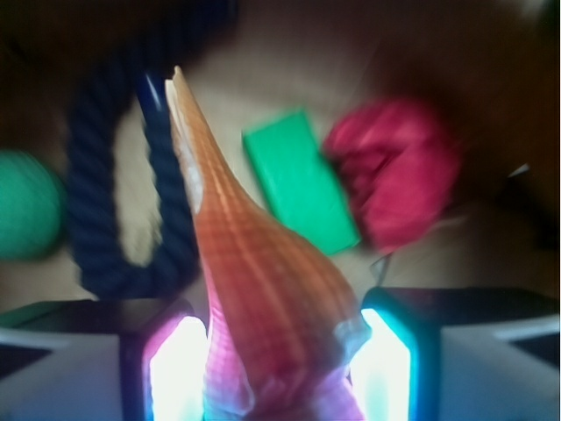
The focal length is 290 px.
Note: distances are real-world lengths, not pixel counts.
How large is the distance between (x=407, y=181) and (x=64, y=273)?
14.5 centimetres

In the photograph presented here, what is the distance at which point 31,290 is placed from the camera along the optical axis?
12.2 centimetres

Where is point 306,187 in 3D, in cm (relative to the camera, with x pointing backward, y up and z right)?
(-12.3, 1.2, 1.7)

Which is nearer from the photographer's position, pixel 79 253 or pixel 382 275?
pixel 79 253

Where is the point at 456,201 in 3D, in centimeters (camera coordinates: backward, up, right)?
(-12.9, 0.6, 8.7)

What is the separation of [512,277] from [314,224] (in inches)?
3.87

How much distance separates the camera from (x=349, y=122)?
113 millimetres

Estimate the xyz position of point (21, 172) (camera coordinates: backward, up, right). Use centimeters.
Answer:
(-9.8, 1.5, -8.9)

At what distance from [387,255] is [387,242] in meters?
0.028

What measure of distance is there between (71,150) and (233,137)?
6.7cm

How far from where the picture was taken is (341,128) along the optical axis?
11.4 centimetres

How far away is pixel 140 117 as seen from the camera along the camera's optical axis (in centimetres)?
12.7

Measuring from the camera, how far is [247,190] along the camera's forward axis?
13.4cm

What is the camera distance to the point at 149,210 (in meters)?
0.128

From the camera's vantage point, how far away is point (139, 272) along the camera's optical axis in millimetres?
113

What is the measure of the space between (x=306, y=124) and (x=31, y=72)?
0.422 ft

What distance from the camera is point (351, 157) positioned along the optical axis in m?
0.108

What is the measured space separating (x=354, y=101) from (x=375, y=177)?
0.042m

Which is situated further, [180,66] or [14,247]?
[180,66]

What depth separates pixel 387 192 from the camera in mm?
101

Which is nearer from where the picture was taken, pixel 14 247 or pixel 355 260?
pixel 14 247
